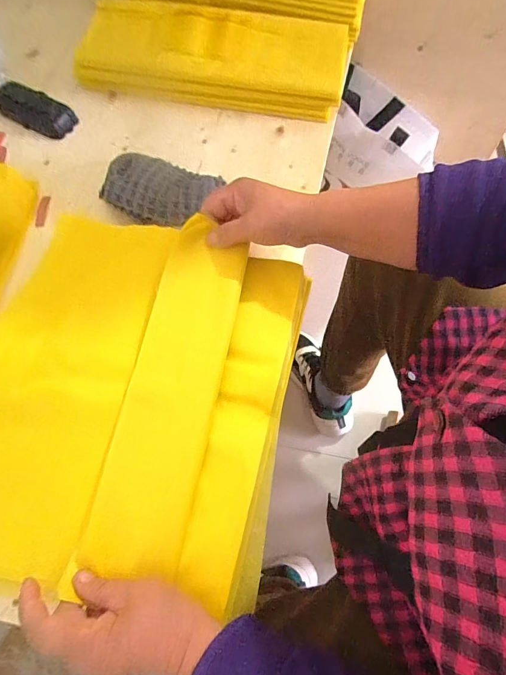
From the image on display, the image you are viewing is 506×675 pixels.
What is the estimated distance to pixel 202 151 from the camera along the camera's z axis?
1.828 ft

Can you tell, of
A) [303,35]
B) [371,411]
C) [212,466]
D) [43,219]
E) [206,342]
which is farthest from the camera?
[371,411]

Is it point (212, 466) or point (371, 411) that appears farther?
point (371, 411)

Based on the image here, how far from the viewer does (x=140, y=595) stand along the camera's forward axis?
0.262 m

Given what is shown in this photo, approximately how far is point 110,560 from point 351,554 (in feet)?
0.748

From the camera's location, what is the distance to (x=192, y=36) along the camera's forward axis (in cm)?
57.5

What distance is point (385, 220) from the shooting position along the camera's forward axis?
0.330 m

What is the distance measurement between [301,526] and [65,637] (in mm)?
555

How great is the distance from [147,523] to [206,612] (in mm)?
89

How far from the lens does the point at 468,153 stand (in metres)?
0.903

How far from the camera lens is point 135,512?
0.308 m

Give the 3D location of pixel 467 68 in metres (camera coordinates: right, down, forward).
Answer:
(0.434, -0.524, 0.746)

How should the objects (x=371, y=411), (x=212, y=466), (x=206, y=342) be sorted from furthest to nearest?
(x=371, y=411), (x=206, y=342), (x=212, y=466)

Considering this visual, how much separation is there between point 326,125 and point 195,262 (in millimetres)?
345

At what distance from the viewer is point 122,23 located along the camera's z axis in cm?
60.6

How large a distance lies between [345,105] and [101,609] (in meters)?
0.871

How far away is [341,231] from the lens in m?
0.351

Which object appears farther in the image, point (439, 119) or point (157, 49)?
point (439, 119)

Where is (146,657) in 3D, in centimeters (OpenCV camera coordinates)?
(-7.5, 22.8, 22.9)

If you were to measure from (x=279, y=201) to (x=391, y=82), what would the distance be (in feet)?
2.142

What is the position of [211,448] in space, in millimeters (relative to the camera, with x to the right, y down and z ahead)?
(-38, 113, 338)

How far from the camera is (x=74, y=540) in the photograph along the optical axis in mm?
297

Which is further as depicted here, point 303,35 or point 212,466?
point 303,35
